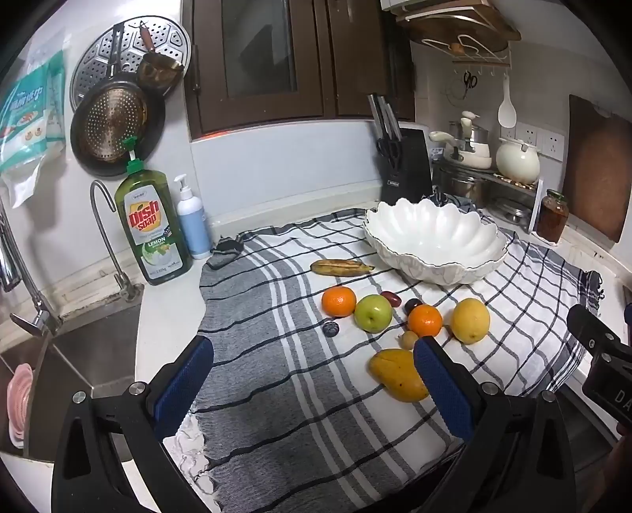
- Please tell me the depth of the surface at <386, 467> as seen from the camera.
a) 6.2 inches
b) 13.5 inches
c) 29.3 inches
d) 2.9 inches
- a) 6.2 inches
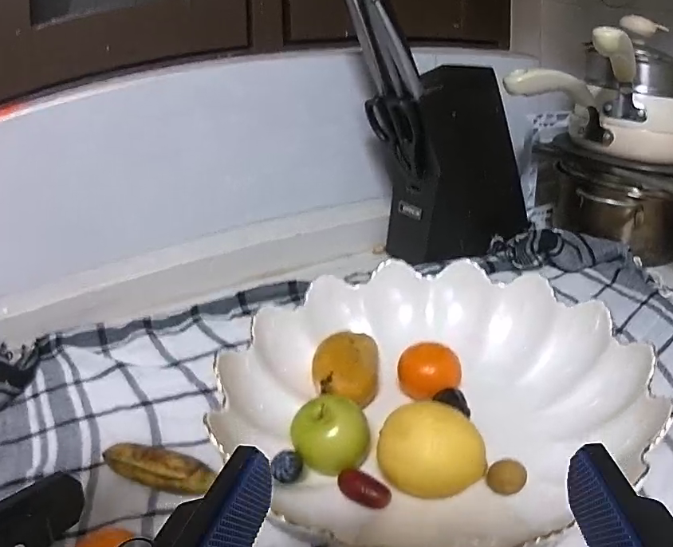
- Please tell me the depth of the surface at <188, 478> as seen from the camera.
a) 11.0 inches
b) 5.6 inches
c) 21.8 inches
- a) 11.0 inches
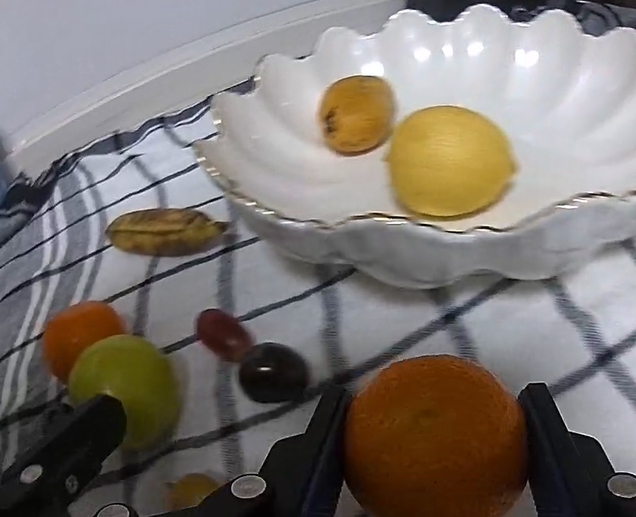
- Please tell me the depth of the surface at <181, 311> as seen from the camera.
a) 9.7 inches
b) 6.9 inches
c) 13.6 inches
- a) 9.7 inches
